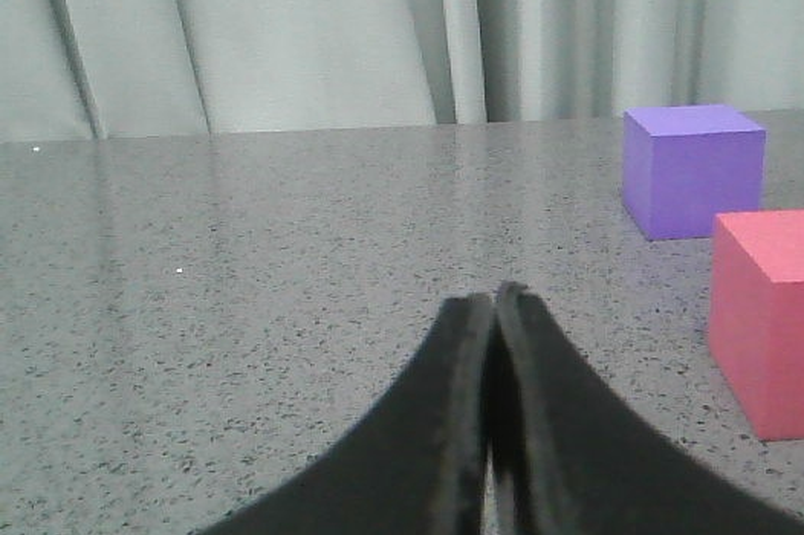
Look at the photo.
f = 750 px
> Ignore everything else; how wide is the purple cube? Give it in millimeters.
~77 mm
